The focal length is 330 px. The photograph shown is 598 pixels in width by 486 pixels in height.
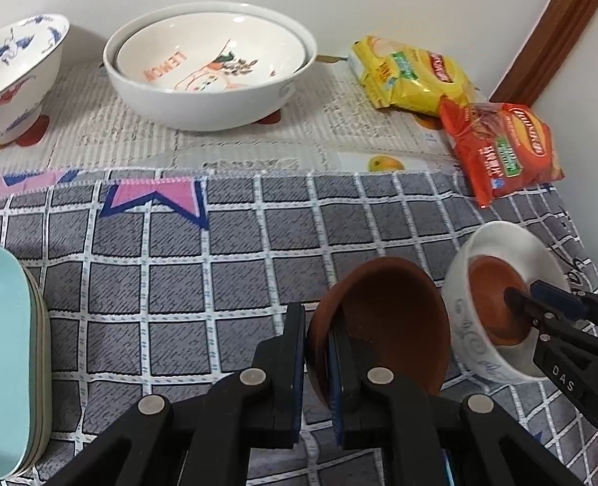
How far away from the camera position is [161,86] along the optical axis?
0.28 meters

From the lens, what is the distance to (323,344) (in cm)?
10.2

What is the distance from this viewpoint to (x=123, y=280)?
7.58 inches

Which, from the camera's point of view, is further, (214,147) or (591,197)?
(591,197)

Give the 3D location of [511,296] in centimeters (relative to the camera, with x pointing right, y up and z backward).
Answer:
(16.3, -4.3, -21.1)

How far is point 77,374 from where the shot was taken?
15.0 cm

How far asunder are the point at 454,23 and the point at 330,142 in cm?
32.3

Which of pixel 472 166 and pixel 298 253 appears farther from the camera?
pixel 472 166

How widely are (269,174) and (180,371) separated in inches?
6.19

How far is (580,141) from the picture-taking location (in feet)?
1.26

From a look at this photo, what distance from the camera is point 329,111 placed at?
0.32 metres

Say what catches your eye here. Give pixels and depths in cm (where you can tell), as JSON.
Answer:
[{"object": "white bowl", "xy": [524, 244], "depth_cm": 21.9}, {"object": "brown bowl", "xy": [386, 329], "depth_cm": 13.4}, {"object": "blue-patterned bowl", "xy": [0, 73]}]

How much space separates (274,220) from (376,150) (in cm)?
13.4

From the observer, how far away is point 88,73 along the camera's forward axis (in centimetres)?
28.8

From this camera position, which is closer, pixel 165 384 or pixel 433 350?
pixel 433 350

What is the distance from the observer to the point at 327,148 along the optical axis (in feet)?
0.92

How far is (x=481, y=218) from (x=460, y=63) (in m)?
0.34

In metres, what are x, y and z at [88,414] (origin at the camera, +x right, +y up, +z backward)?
(-0.120, -0.098, -0.138)
